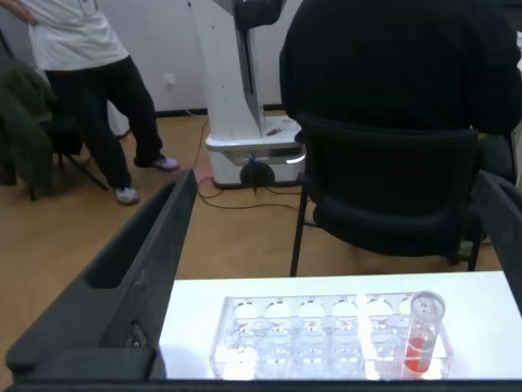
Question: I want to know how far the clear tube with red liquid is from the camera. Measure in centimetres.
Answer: 32 cm

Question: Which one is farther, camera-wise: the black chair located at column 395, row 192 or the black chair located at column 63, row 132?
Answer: the black chair located at column 63, row 132

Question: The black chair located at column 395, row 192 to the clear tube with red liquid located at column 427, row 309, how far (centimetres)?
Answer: 55 cm

